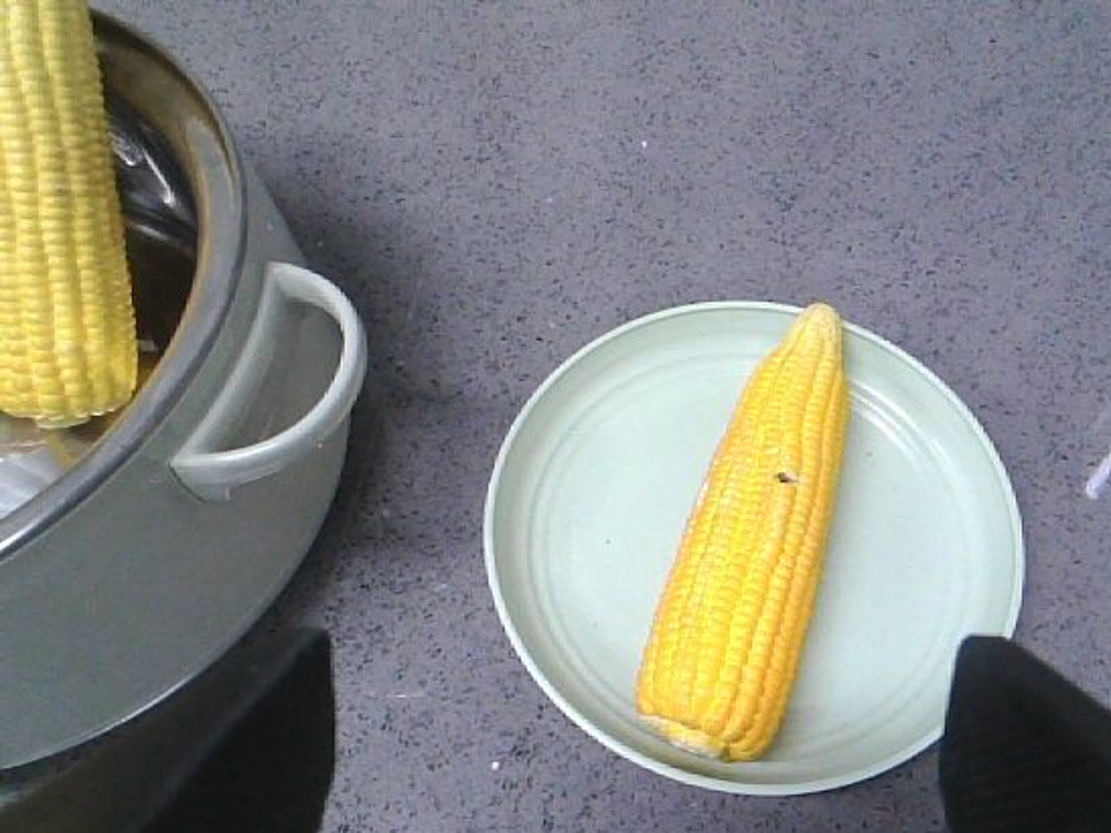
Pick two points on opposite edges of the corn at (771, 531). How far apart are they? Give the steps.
Real size ~ 4.6 cm
Endpoints: (694, 509), (823, 547)
Size in the image = sqrt((823 - 694)**2 + (547 - 509)**2) = 134 px
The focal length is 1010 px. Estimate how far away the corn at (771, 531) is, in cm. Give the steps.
Depth = focal length * real size / size in the image = 1010 * 4.6 / 134 = 34.7 cm
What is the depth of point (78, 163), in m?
0.31
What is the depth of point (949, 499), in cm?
38.3
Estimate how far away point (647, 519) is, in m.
0.39
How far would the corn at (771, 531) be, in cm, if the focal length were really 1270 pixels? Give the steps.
Depth = focal length * real size / size in the image = 1270 * 4.6 / 134 = 43.6 cm
